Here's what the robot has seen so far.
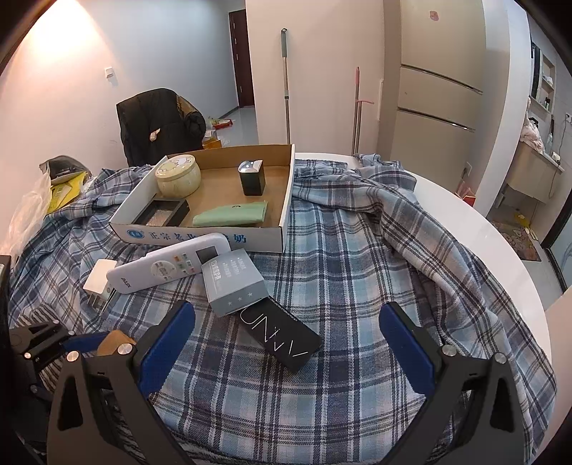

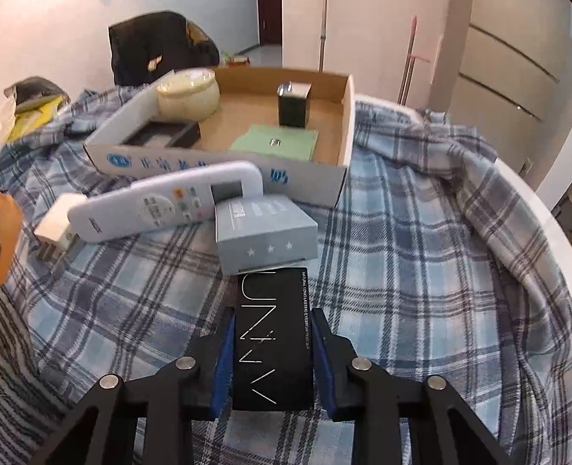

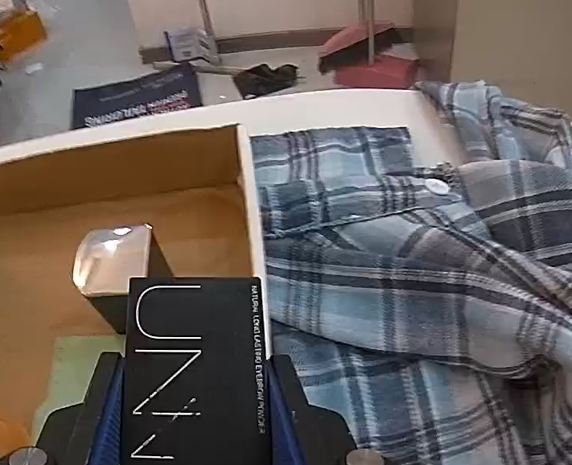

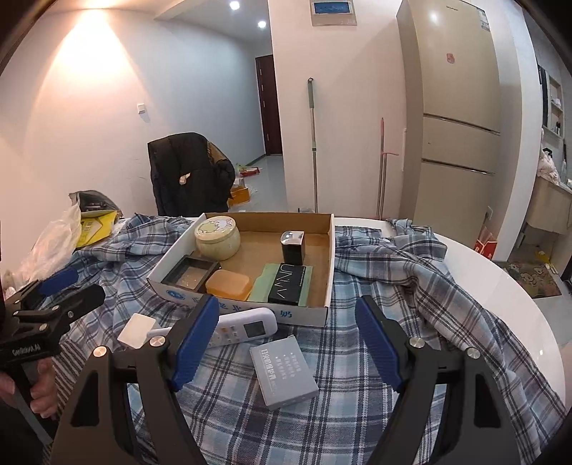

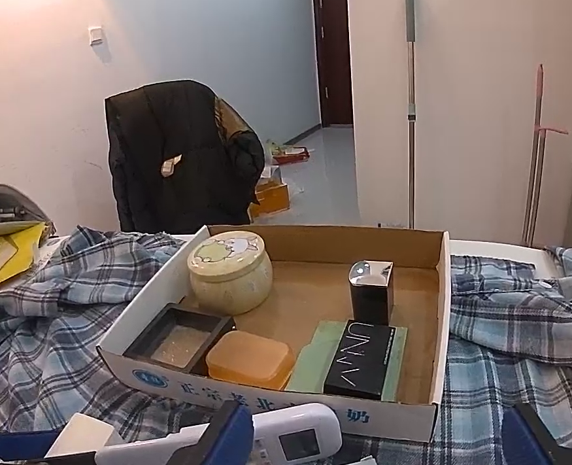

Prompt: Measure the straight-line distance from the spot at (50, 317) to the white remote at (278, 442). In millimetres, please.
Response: 303

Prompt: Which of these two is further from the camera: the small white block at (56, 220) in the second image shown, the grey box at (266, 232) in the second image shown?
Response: small white block

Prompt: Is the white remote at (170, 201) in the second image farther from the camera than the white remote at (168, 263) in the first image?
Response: no

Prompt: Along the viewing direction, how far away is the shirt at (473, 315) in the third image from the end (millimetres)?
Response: 182

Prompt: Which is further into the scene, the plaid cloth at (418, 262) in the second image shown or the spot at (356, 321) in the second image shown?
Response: plaid cloth at (418, 262) in the second image shown

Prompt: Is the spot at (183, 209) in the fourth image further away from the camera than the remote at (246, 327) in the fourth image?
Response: yes

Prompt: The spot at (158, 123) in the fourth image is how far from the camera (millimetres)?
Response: 1729

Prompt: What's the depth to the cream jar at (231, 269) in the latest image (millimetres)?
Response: 320

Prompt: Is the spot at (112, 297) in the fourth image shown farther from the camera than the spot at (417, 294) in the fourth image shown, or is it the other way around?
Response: spot at (112, 297) in the fourth image shown

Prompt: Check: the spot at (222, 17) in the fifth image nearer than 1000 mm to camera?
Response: no

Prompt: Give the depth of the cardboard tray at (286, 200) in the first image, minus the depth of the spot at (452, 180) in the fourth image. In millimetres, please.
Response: -699

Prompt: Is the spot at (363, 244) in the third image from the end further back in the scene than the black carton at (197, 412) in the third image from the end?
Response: yes

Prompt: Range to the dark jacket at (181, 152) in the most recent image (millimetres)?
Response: 1510

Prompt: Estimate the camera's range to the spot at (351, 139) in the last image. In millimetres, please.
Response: 3895

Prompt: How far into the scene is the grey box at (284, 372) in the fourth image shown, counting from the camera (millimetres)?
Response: 169

